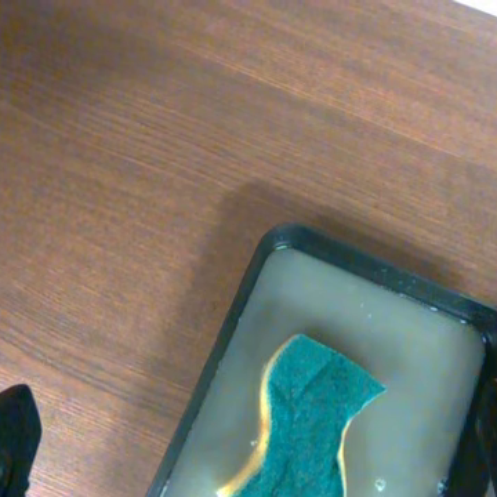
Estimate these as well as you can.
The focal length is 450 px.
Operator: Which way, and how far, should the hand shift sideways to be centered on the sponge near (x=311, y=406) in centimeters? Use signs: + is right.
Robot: +3.1
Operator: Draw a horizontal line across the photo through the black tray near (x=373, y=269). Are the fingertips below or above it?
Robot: Below.
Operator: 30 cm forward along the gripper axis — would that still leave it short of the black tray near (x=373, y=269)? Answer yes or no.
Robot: No.
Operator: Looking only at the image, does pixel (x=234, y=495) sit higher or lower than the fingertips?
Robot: Lower.
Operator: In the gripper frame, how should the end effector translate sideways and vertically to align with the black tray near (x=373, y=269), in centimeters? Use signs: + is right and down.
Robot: +8.0, +8.3
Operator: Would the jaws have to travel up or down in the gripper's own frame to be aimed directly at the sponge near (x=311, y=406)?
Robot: down
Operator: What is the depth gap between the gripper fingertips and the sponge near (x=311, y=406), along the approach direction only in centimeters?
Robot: 13.8
